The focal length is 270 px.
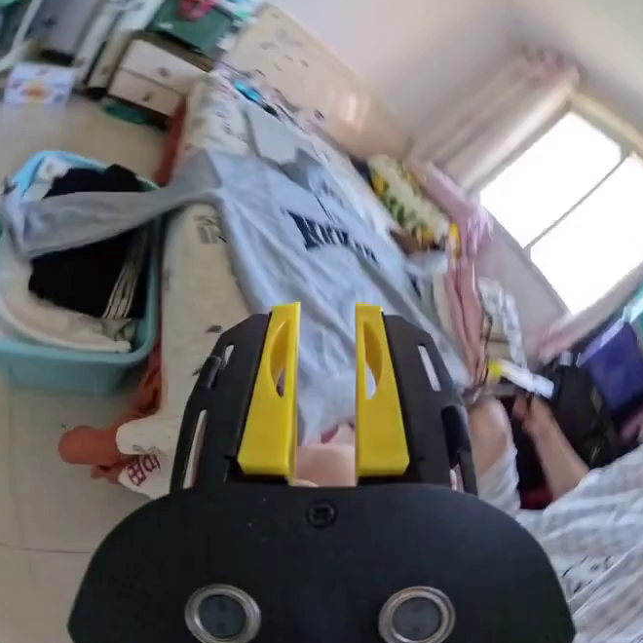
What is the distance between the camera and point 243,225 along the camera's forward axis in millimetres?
437

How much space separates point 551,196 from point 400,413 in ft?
9.16

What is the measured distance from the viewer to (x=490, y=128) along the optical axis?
1.81 metres

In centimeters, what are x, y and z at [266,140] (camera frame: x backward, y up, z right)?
(-87.5, 67.4, -21.3)

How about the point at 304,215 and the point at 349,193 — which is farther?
the point at 349,193

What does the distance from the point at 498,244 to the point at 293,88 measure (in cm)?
212.5

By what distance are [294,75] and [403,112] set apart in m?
1.22

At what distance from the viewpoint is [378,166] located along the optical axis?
78.20 inches

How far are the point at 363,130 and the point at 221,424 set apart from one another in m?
2.91

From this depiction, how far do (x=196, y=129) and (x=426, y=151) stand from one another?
2.46 m

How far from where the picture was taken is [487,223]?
168.5 centimetres

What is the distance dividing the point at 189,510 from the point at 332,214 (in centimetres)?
79.8

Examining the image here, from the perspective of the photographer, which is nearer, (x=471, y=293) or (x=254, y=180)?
(x=254, y=180)

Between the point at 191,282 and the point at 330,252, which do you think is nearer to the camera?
the point at 191,282

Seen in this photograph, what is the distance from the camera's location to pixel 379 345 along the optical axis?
9.7cm

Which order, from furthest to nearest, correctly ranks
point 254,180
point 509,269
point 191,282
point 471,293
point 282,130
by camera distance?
point 509,269 > point 282,130 > point 471,293 > point 254,180 > point 191,282

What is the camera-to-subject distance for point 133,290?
487 millimetres

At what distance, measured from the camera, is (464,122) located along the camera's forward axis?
1984 millimetres

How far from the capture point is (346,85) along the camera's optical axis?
182.4cm

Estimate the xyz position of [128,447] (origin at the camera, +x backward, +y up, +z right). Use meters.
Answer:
(-0.228, -0.135, -0.201)

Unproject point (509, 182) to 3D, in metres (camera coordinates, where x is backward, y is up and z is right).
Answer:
(-2.000, 1.284, 1.786)

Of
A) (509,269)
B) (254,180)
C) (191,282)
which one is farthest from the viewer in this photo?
(509,269)

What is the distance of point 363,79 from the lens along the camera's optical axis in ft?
5.95
